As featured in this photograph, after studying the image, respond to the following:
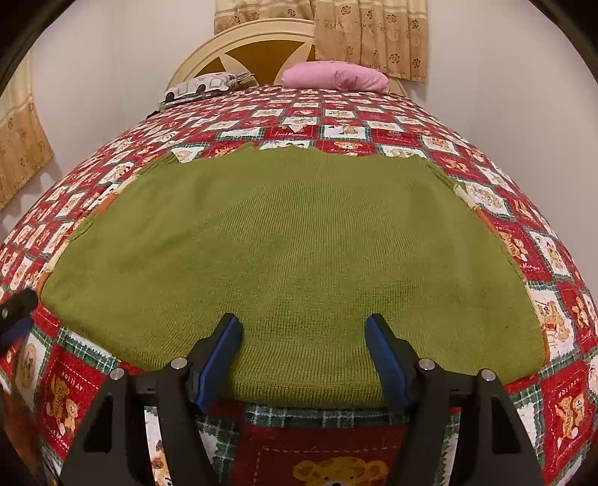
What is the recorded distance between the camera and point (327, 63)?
2.968ft

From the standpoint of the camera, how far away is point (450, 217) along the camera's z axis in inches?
6.39

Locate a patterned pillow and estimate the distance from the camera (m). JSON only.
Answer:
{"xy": [205, 88], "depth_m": 1.008}

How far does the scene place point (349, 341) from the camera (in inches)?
3.98

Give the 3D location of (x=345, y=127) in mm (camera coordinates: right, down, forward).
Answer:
(78, -231, 358)

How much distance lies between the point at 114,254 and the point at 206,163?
0.529 feet

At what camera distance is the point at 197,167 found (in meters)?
0.243

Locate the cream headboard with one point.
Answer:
[246,40]

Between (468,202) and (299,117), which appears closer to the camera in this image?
(468,202)

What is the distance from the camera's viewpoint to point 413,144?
338mm

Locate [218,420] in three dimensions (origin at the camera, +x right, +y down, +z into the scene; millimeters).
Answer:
(-40, 78, 84)

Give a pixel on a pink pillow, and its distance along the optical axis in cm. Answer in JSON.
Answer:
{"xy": [334, 76], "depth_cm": 84.3}

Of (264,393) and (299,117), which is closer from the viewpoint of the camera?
(264,393)

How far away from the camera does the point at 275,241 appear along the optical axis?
14.7 centimetres

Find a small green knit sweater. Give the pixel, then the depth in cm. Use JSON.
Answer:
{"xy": [291, 247], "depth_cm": 14.3}

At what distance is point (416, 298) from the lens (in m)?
0.116

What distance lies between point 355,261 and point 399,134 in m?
0.352

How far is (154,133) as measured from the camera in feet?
1.837

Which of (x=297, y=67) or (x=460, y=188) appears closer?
(x=460, y=188)

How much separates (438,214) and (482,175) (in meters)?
0.238

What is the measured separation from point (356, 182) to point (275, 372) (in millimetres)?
178
